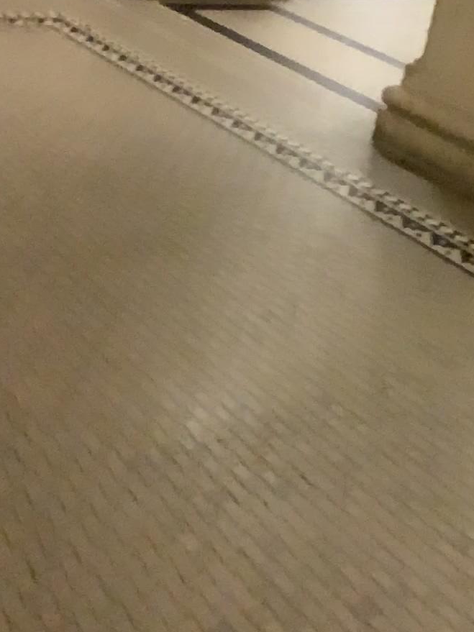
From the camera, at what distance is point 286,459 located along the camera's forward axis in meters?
2.22

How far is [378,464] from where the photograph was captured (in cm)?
225

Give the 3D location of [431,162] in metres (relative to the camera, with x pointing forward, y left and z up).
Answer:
(3.85, -0.66, 0.52)

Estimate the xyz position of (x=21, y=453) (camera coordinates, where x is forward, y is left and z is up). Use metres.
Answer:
(2.10, 0.38, -0.24)

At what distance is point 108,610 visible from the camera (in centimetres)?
178

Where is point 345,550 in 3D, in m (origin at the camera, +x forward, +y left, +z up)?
(1.99, -0.19, -0.40)

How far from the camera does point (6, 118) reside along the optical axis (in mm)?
3658

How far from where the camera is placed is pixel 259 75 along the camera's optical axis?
463 centimetres

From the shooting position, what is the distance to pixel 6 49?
4335mm

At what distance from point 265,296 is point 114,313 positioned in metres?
0.40

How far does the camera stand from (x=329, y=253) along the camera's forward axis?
3.12m

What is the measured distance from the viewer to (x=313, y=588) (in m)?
1.89

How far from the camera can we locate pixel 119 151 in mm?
3568
